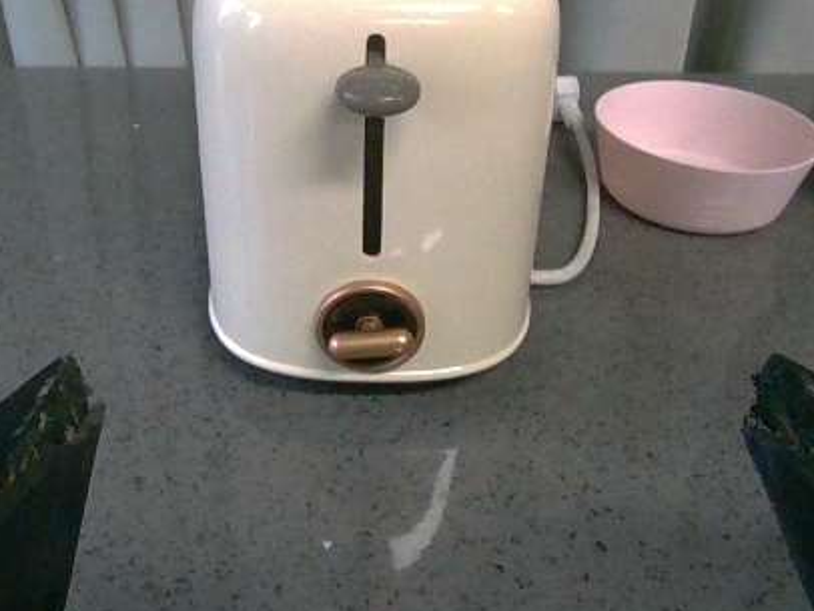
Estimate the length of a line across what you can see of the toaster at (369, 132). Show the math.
Physical size: about 12.0 cm
Endpoints: (199, 132), (548, 132)
Size in pixels = 548 - 199 = 349 px
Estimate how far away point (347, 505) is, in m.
0.270
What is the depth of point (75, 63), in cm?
64.8
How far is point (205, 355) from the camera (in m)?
0.336
